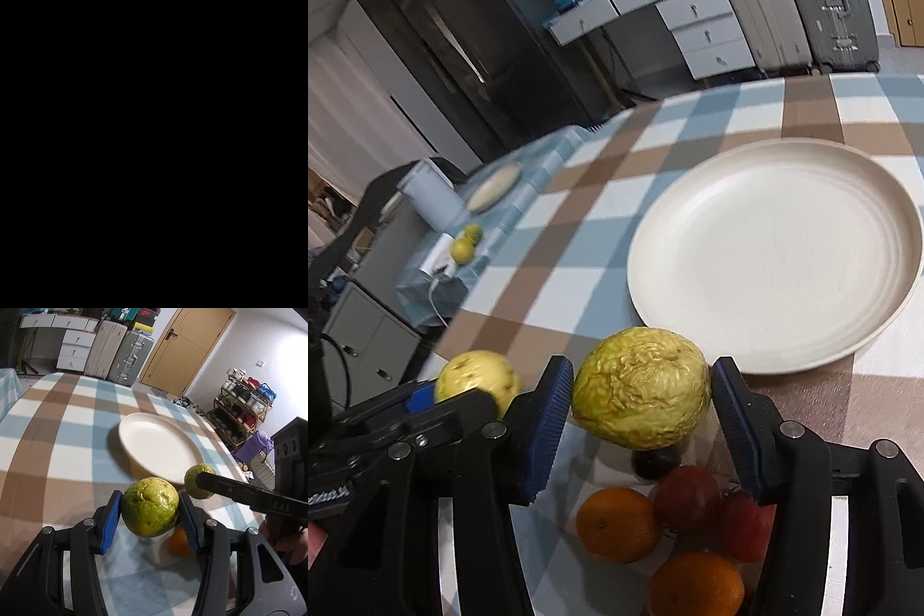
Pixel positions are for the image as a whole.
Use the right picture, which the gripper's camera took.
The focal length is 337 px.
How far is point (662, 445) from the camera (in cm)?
11.4
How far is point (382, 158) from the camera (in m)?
2.471
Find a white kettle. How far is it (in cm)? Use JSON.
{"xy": [432, 198], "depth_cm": 95.9}
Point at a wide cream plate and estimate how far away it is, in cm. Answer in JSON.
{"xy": [778, 254], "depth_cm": 22.0}
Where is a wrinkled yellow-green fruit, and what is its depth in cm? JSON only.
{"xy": [638, 390], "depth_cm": 10.9}
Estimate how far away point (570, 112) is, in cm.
227.7
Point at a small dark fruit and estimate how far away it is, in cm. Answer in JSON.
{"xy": [653, 463], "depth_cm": 15.6}
